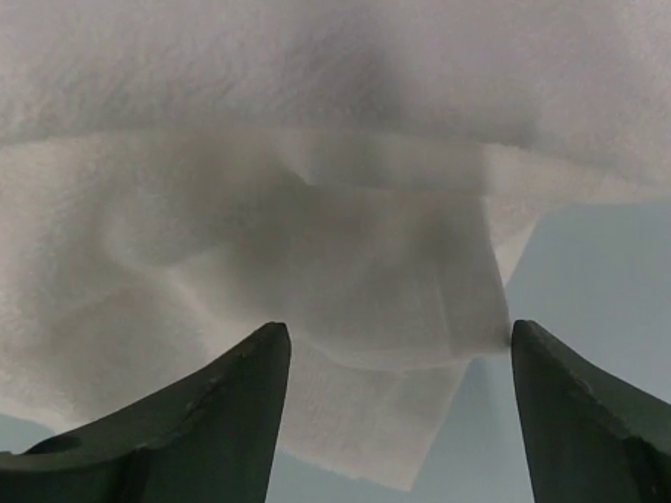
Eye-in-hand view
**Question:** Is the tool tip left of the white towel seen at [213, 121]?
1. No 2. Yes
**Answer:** 1. No

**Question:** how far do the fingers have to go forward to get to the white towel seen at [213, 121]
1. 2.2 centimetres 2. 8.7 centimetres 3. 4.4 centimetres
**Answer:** 3. 4.4 centimetres

